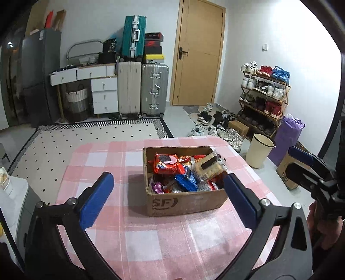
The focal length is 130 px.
### the depth at the blue packet near (186, 182)? Answer in millimeters. A rough figure will do.
312

### the depth at the pink checked table near (164, 241)? Answer in millimeters. A rough figure will do.
248

### the depth at the shoe rack near (263, 99)? Answer in millimeters. A rough figure will do.
1513

### the depth at the cream bin near (258, 153)? Answer in millimeters. A rough figure will do.
1146

### the depth at the dotted rug near (86, 138)? Answer in millimeters. A rough figure will do.
1376

### the depth at the brown cardboard box near (185, 202)? Answer in millimeters. A rough figure will do.
274

